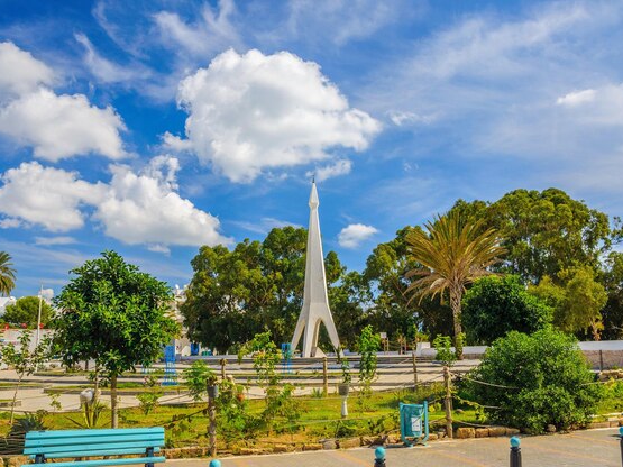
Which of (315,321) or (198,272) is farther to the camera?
(198,272)

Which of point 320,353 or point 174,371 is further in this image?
point 320,353

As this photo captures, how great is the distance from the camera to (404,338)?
43.3 meters

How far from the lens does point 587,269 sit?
3661cm

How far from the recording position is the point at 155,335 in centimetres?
1055

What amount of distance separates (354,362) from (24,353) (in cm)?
2273

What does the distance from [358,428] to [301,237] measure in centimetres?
3825

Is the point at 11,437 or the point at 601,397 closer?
the point at 11,437

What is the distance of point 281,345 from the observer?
42299mm

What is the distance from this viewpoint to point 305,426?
11329 millimetres

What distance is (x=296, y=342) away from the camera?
38.8 metres

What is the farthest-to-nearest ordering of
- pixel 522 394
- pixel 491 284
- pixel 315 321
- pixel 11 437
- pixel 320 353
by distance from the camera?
pixel 320 353
pixel 315 321
pixel 491 284
pixel 522 394
pixel 11 437

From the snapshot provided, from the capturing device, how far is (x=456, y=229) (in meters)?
35.5

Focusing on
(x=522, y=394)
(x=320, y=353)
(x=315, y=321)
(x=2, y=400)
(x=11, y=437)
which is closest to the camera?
(x=11, y=437)

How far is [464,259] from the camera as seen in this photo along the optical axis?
34677mm

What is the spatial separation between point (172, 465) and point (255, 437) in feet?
6.38

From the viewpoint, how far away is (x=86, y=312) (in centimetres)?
1000

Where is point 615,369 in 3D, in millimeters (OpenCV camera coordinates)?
(11213, 5030, 19667)

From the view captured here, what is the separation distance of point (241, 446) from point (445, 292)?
37.3 meters

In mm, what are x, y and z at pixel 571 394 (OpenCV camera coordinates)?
(5457, 3377, 11186)

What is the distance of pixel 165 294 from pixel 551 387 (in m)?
8.15

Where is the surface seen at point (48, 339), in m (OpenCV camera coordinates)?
(-5.51, 2.23, 11.29)

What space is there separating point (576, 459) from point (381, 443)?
346cm
